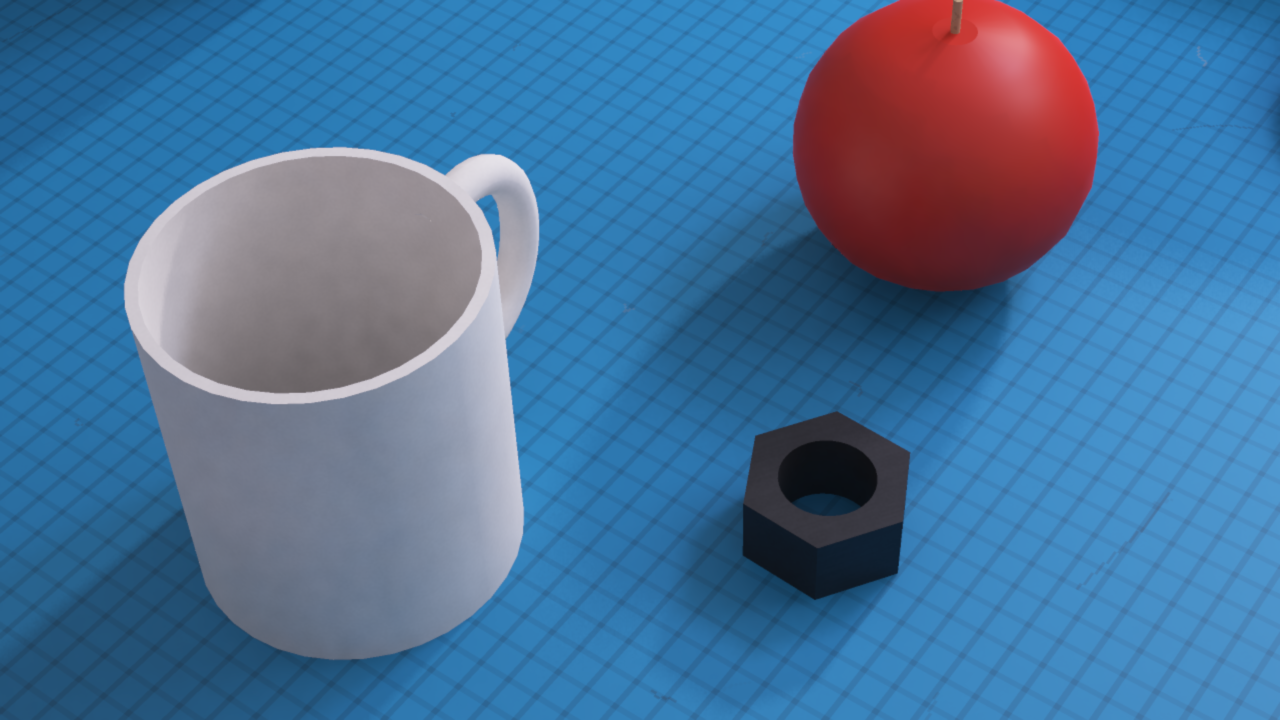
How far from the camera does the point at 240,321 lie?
20.28 inches

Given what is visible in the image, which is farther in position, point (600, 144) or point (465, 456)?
point (600, 144)

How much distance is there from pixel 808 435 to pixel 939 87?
95mm

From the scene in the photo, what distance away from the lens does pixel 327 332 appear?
20.94 inches

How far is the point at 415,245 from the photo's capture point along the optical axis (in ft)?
1.657

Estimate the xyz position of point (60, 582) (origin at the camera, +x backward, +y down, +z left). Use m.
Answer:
(-0.520, 0.055, 0.144)

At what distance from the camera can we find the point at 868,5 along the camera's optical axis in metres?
0.674

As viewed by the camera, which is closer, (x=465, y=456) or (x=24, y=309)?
(x=465, y=456)

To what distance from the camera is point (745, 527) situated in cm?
51.0

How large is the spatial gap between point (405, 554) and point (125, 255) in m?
0.173

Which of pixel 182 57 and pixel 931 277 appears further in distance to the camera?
pixel 182 57

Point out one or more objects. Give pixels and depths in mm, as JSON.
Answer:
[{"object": "mug", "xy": [361, 466], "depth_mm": 453}]

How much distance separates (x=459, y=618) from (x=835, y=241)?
0.479 ft

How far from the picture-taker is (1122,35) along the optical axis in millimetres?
660

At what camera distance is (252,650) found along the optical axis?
0.504 metres

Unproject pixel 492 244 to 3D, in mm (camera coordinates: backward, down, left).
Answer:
(-468, -26, 33)

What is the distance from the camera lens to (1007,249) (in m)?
0.544

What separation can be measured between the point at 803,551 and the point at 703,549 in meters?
0.032
